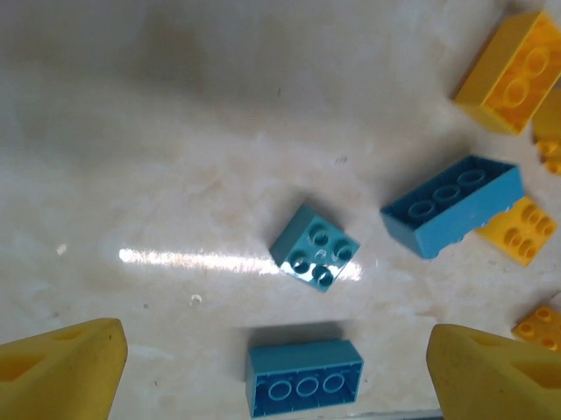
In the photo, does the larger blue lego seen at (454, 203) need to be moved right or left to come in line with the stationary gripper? Left.
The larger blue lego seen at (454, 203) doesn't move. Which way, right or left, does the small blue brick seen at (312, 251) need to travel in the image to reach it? Right.
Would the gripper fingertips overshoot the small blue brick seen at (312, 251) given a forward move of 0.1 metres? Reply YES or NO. YES.
